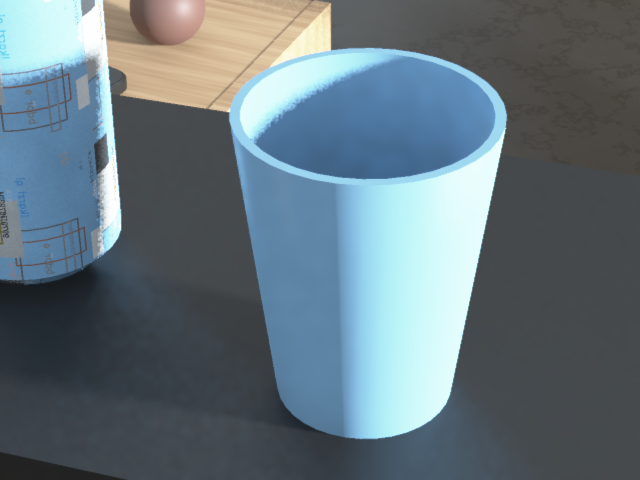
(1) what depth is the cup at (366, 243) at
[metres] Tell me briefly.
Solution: It's about 0.430 m away.
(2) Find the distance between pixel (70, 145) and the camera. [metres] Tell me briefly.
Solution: 0.516 m from the camera.
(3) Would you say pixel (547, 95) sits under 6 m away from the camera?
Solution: Yes
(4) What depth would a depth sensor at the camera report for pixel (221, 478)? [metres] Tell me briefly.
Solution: Maybe 0.465 m.
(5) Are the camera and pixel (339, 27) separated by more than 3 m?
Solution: Yes
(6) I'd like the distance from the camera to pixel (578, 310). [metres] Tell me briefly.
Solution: 0.530 m.
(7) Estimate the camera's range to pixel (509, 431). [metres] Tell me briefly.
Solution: It's roughly 0.481 m from the lens.
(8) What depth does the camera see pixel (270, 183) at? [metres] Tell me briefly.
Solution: The camera is 0.430 m from pixel (270, 183).
